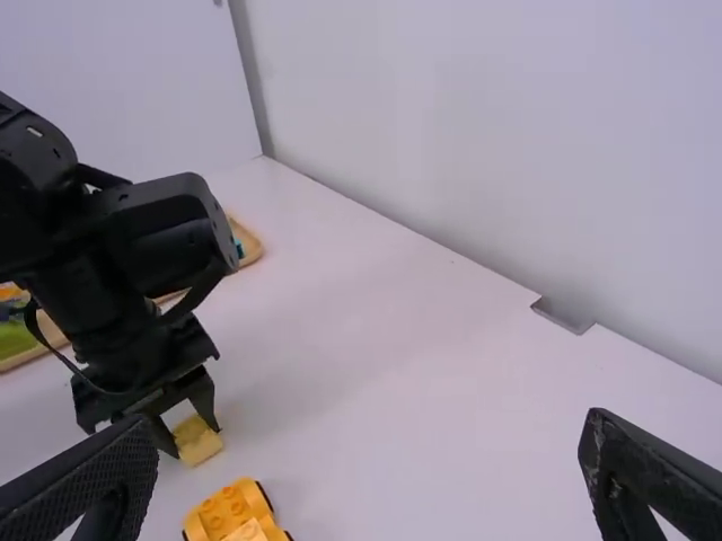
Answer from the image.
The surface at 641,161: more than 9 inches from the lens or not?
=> Yep
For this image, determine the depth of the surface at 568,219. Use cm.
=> 48.5 centimeters
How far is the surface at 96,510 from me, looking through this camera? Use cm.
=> 8.1 centimeters
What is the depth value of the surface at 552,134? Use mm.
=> 460 millimeters
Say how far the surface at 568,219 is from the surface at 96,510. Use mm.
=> 500 millimeters
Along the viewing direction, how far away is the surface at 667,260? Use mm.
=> 419 millimeters
